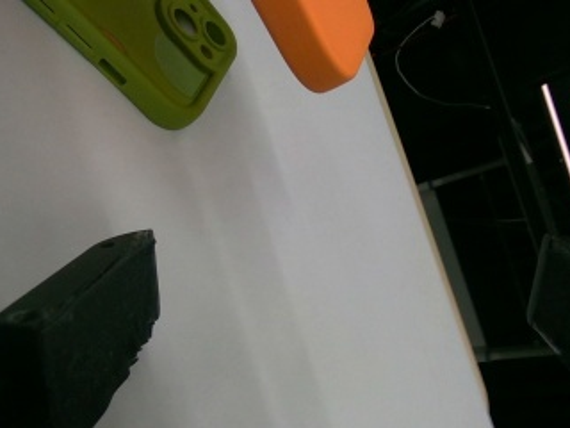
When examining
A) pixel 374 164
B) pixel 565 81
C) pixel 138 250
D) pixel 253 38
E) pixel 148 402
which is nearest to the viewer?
pixel 138 250

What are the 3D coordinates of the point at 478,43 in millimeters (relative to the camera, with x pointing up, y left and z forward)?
(490, -557, 1080)

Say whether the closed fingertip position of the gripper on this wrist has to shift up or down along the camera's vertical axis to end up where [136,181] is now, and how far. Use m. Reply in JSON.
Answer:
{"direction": "up", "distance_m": 0.019}

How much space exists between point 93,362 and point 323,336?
163 millimetres

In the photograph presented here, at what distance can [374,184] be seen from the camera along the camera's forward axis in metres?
0.338

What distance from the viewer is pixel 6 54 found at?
12.3 cm

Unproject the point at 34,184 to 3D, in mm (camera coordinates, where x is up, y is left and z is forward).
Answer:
(9, 75, 120)

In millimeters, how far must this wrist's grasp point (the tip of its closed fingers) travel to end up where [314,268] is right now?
117

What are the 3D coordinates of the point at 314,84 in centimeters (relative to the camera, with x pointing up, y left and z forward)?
(3.3, -0.8, 10.0)

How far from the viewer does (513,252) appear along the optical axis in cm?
162.9

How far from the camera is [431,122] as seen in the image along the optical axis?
1485mm

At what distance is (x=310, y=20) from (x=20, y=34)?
3.98 inches

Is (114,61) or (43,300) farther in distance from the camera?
(114,61)

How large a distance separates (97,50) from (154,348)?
0.350ft

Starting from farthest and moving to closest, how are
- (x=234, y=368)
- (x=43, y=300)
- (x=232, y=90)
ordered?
(x=232, y=90) > (x=234, y=368) > (x=43, y=300)

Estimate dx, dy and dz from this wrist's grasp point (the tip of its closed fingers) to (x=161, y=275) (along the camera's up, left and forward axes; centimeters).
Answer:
(-1.6, 6.0, 3.3)

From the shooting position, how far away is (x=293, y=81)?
0.270 meters

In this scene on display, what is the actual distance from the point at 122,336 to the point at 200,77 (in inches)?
5.17

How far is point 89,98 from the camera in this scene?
0.466 feet

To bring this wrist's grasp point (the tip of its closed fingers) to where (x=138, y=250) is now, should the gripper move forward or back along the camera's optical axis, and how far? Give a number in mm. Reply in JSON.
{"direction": "back", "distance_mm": 33}

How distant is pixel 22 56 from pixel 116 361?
10.8 cm

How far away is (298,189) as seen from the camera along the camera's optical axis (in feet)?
0.774

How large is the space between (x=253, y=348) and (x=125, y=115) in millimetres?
110

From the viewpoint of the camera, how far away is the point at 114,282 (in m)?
0.071

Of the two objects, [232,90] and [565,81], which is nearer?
[232,90]

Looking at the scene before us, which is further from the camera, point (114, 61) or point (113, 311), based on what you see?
point (114, 61)

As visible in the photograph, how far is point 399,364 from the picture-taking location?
0.278 metres
